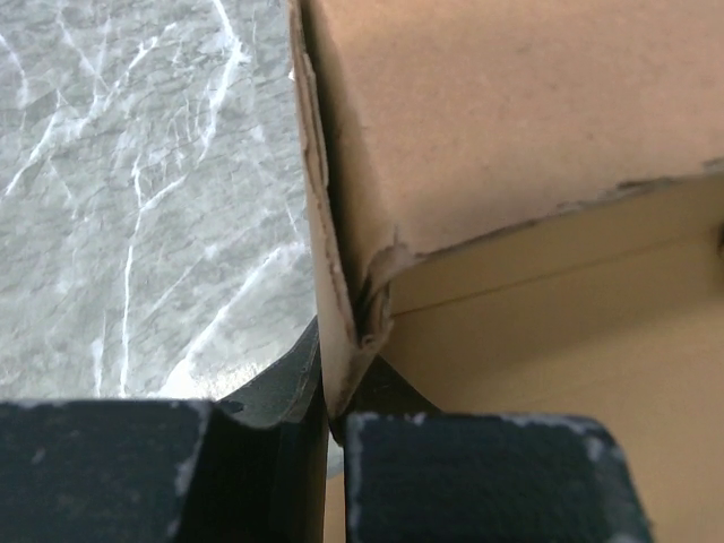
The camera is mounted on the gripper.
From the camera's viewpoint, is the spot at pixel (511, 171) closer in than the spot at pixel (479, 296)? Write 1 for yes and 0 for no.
1
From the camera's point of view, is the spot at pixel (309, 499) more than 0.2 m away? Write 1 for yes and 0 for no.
0
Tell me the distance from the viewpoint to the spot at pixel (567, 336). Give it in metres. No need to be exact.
0.23
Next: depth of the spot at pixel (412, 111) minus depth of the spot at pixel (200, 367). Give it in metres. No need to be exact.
-0.14
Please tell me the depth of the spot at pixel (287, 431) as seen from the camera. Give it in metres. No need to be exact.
0.06
